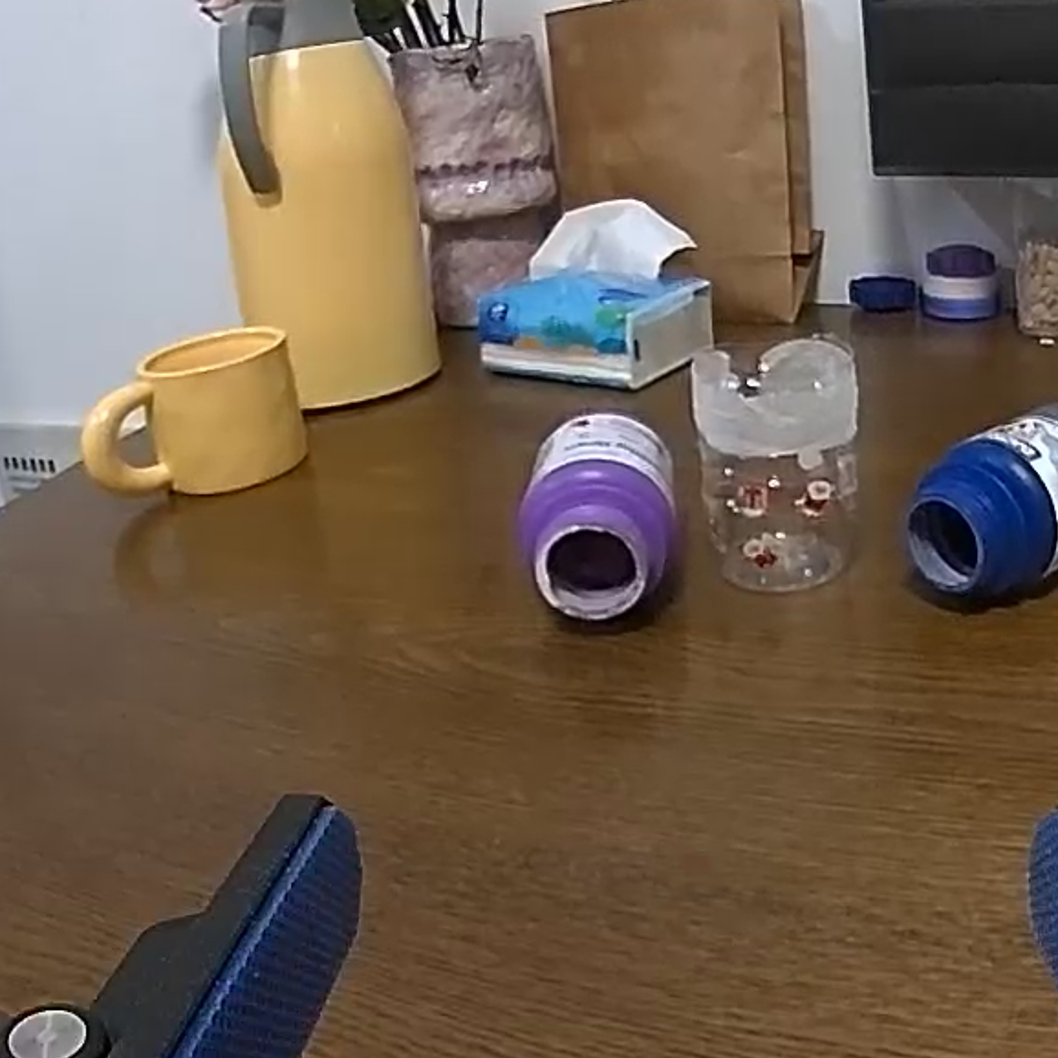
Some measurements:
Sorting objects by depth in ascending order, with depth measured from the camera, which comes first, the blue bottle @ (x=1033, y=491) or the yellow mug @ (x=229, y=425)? The blue bottle
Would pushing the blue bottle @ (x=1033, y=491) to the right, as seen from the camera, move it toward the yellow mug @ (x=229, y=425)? No
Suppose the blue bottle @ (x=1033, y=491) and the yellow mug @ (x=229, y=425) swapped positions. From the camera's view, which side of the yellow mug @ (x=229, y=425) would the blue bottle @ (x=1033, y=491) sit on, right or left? Left
